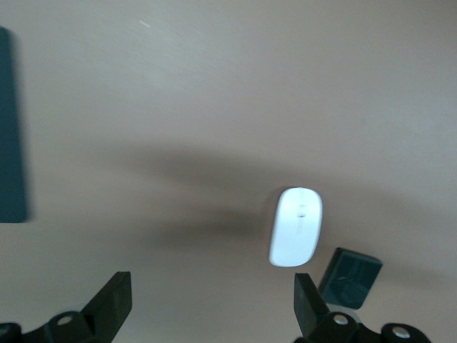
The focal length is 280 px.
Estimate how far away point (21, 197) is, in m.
0.313
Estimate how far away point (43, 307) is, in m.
0.350
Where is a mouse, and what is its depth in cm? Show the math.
Position in the image: (296, 226)
Opposite edges: (290, 267), (303, 188)
Size in the image = √((303 − 290)² + (267 − 188)²) = 80 px
Actual size ≈ 10.9 cm
Depth = focal length × actual size ÷ size in the image = 280 × 10.9 ÷ 80 = 38.1 cm
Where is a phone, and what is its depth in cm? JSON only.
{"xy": [350, 277], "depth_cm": 39.9}
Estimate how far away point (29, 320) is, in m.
0.351
